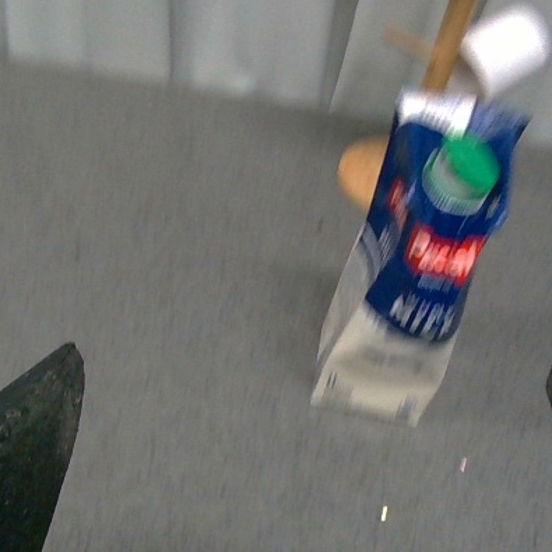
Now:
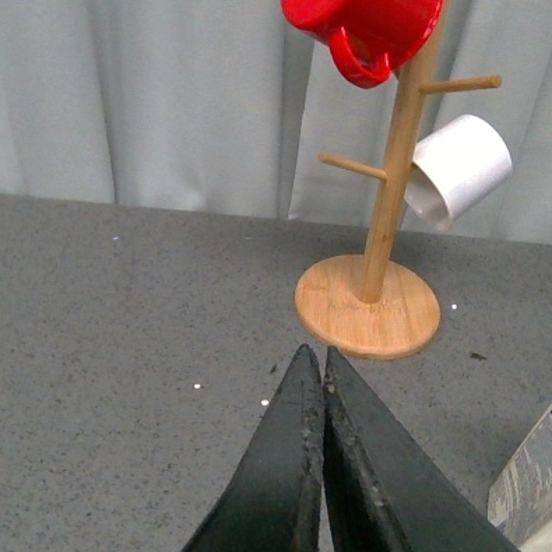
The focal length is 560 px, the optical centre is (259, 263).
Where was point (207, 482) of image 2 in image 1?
[268, 300]
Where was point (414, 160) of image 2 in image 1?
[461, 47]
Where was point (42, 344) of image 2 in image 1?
[119, 190]
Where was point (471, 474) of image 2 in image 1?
[484, 313]
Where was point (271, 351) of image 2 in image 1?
[318, 210]
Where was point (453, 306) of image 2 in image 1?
hidden
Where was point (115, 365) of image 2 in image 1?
[183, 210]
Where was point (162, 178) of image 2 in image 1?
[217, 59]
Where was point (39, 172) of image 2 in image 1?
[102, 46]
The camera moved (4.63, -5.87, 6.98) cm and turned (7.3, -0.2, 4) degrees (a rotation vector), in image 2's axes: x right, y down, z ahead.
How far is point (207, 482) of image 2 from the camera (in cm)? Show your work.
In image 1: (268, 300)
Lens distortion: small
Without the rotation = (268, 300) rotated by (-7.3, 0.2, -4) degrees = (275, 372)
Parallax in y = 372 − 482 = -110 px
Pixels from centre = 372 − 263 = 109 px
Depth = (focal length × move down − pixels from centre × move ahead) ÷ parallax = (560 × (-5.87) − 109 × 6.98) ÷ (-110) = (-3287.2 − 760.82) ÷ (-110) = -4048.02 ÷ (-110) = 36.8 cm
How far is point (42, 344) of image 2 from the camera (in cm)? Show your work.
In image 1: (119, 190)
Lens distortion: small
Without the rotation = (119, 190) rotated by (-7.3, 0.2, -4) degrees = (120, 271)
Parallax in x = 120 − 42 = 78 px
Pixels from centre = 120 − 259 = -139 px
Depth = (focal length × move right − pixels from centre × move ahead) ÷ parallax = (560 × 4.63 − (-139) × 6.98) ÷ 78 = (2592.8 − (-970.22)) ÷ 78 = 3563.02 ÷ 78 = 45.7 cm
